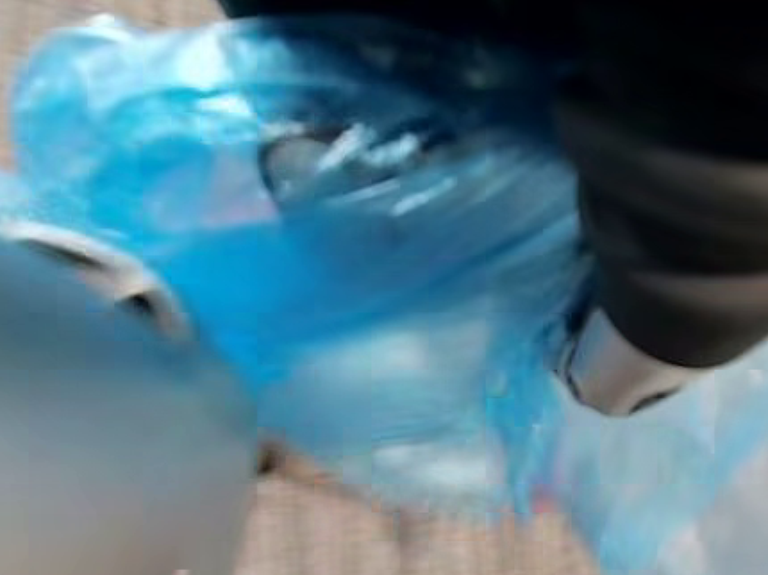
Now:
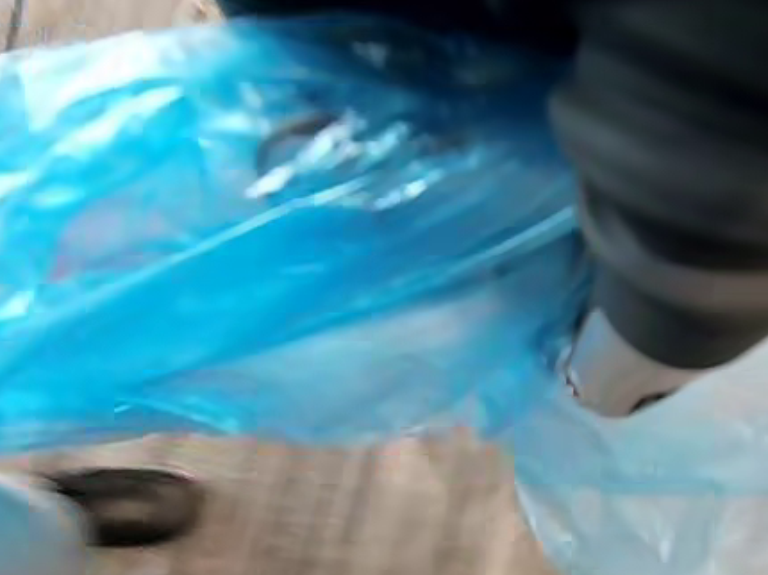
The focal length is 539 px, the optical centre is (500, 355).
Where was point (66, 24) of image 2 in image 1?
out of view
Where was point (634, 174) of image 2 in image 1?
on the gripper
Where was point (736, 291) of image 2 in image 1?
on the gripper
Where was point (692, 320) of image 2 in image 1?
on the gripper
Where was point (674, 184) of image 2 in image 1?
on the gripper
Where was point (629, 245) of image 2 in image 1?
on the gripper
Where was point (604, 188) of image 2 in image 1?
on the gripper
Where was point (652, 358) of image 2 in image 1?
on the gripper
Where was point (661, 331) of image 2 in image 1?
on the gripper
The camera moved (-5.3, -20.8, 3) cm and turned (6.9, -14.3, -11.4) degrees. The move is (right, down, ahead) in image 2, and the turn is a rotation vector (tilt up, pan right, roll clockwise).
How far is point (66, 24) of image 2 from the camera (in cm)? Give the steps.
Same point in image 1: out of view, so can't triangulate
Depth by eye ≈ 54.9 cm
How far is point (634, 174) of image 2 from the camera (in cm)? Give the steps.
Same point in image 1: it moves with the camera, so can't triangulate
Depth by eye ≈ 6.2 cm
